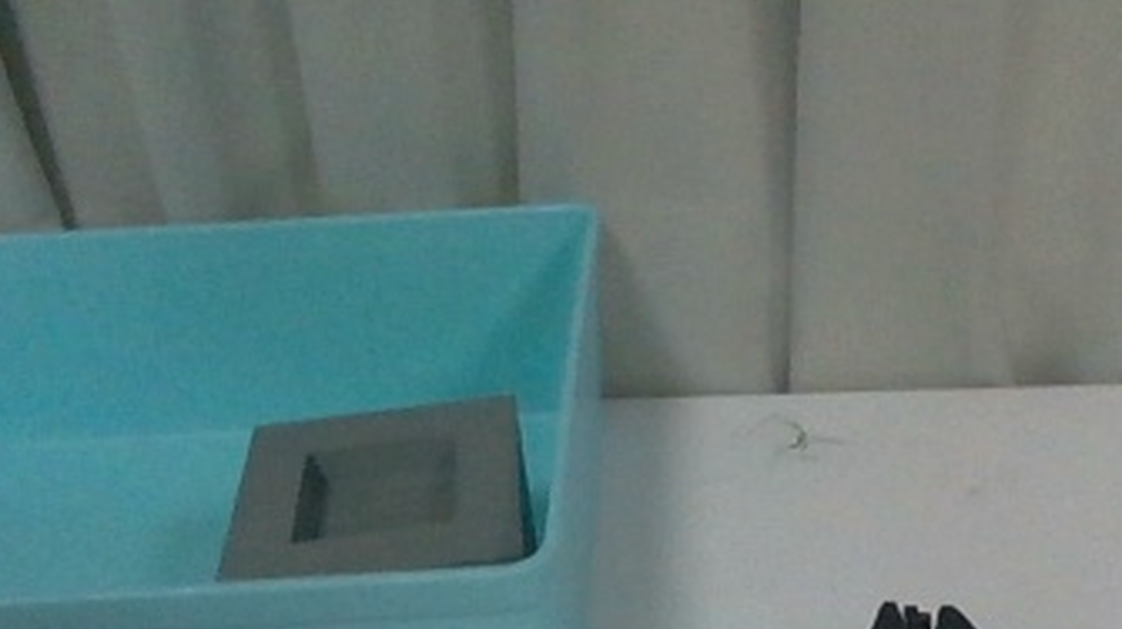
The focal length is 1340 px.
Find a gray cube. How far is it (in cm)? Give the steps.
Position in the image: (410, 486)
Endpoints: (239, 501), (523, 477)
Size in pixels = sqrt((523 - 239)^2 + (501 - 477)^2) = 285 px
Actual size: about 8.9 cm
Distance from the camera = focal length * actual size / size in pixels = 1340 * 8.9 / 285 = 41.8 cm
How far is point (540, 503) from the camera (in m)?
0.52
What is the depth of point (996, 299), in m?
0.59
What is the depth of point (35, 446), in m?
0.59
